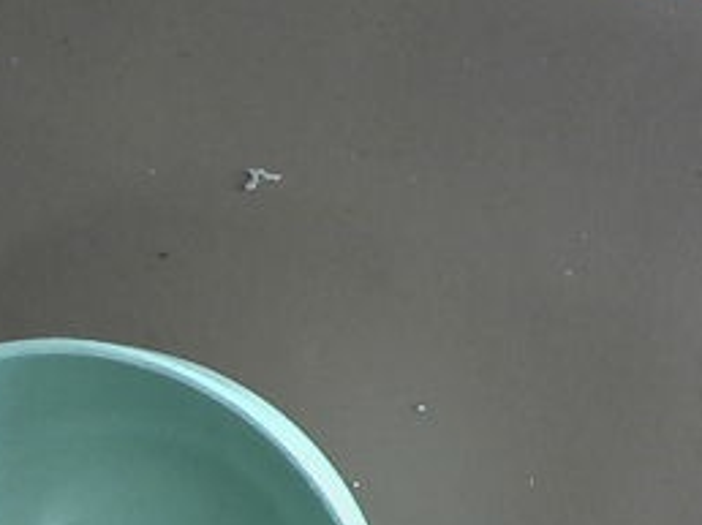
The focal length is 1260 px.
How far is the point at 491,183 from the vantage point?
0.29 meters

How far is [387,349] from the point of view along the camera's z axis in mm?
299

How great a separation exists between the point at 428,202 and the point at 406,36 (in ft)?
0.13

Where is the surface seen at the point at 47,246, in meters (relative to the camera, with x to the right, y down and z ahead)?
(-0.073, -0.004, 0.316)

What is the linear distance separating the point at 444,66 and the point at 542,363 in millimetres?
73

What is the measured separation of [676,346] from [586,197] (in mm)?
40

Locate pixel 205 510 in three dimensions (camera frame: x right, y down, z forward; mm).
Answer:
(-33, 57, 301)

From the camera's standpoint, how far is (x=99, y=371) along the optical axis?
275 mm

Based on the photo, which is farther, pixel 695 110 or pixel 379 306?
pixel 379 306

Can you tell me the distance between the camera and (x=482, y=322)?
0.29 m

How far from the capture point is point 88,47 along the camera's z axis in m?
0.31

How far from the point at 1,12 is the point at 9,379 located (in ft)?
0.31

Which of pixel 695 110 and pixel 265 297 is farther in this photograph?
pixel 265 297

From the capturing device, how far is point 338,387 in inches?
11.94

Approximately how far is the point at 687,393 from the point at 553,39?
8.7 cm

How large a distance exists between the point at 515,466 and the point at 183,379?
0.276ft

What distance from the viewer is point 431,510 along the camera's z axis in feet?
0.99

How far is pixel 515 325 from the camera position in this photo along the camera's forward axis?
0.29 meters

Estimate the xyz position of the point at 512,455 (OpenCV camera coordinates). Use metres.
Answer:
(0.038, 0.045, 0.295)

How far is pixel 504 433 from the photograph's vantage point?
0.967ft
